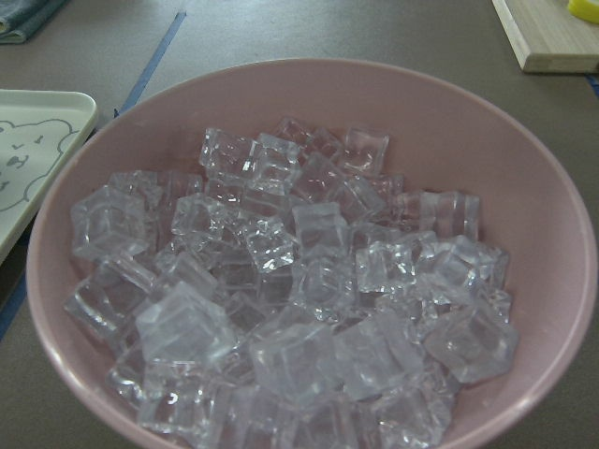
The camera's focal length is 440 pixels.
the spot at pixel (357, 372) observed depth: 162 millimeters
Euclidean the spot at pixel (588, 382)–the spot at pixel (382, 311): 120 millimeters
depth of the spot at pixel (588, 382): 211 millimeters
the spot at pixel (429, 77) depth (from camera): 212 millimeters
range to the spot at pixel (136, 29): 464 millimeters
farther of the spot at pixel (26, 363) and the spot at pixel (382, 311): the spot at pixel (26, 363)
